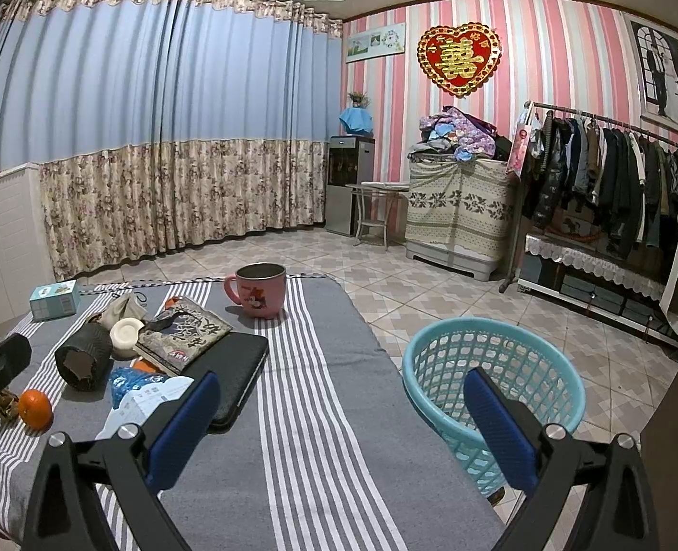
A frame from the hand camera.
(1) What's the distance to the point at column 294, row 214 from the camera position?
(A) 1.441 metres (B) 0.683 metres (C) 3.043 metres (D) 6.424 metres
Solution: C
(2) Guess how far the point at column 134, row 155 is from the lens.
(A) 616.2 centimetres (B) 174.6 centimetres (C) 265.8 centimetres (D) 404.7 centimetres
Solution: B
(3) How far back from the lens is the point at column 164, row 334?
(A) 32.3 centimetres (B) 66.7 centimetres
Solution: A
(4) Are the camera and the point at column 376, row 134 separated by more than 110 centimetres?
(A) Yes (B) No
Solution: A
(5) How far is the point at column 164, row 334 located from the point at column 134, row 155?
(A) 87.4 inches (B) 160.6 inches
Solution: A
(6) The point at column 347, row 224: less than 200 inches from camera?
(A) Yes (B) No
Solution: A
